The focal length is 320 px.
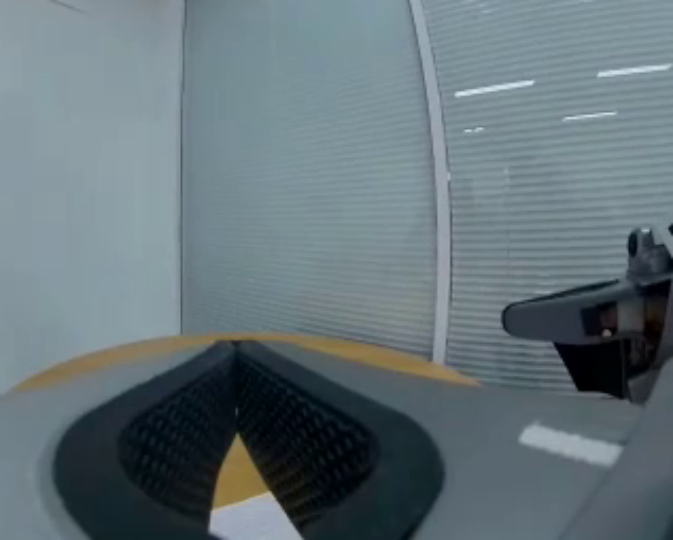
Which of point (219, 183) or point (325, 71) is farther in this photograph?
point (219, 183)

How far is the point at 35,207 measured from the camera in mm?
949

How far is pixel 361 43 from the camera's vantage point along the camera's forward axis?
92.7 centimetres

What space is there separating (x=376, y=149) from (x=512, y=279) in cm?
53.3

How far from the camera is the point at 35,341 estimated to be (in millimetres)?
1027

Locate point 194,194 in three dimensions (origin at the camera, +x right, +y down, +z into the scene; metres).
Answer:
(-0.634, -0.328, 1.316)

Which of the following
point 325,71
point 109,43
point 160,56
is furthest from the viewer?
point 160,56

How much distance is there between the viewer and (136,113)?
1.34 m

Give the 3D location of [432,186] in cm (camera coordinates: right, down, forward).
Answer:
(28.1, -23.0, 92.8)

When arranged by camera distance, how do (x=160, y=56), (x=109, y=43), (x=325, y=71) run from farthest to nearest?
(x=160, y=56), (x=109, y=43), (x=325, y=71)

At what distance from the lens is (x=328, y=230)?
1080 mm

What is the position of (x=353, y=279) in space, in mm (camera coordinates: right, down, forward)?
(54, 31, 1067)

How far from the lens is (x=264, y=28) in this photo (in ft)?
3.46

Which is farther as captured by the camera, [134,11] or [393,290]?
[134,11]

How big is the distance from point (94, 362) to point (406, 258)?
2.969 ft

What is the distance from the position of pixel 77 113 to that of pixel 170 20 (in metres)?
0.78

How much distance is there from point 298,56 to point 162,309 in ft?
4.34

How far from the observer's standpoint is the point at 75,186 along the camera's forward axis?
110.3 centimetres

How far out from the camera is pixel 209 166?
126.1 cm

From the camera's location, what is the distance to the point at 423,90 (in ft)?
2.90

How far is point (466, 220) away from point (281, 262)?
0.62 metres

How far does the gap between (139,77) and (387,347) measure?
1.78 m

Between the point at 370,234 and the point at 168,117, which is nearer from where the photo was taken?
the point at 370,234
